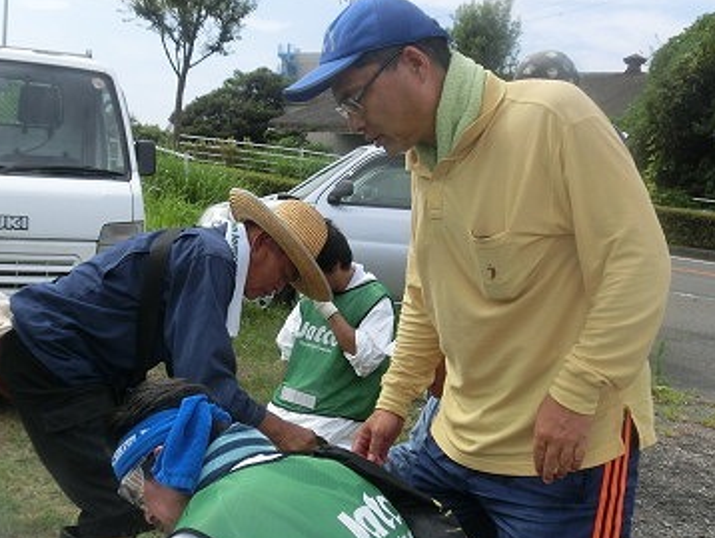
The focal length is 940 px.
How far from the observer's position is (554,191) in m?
2.01

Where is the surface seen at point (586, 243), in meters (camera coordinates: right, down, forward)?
(0.46, -0.05, 1.98)

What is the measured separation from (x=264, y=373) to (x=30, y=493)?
2.26 meters

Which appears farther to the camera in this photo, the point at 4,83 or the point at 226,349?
the point at 4,83

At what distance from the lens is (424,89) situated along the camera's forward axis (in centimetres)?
204

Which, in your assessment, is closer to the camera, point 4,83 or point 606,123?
point 606,123

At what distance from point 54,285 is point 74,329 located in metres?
0.15

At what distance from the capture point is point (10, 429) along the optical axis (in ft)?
15.4

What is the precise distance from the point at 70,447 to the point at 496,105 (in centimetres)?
144

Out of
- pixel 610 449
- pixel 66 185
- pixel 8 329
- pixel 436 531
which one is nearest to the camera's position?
pixel 436 531

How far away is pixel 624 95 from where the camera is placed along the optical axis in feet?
145

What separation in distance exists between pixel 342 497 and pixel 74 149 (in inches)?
158

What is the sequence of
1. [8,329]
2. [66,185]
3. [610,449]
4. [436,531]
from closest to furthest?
[436,531] → [610,449] → [8,329] → [66,185]

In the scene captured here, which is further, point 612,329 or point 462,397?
point 462,397

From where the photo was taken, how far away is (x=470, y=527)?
2.41 m

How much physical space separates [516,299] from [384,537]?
719 mm

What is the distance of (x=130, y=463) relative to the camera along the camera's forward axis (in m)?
1.62

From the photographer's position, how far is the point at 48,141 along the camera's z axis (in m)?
5.09

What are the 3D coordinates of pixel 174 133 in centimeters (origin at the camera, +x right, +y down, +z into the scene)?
(-494, -368, 2524)

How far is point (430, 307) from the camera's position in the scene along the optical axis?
2.45m

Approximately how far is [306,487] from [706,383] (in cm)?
685

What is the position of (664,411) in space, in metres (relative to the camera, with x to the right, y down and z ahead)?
(1.98, 0.92, 6.38)

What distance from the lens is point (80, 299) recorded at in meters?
2.47
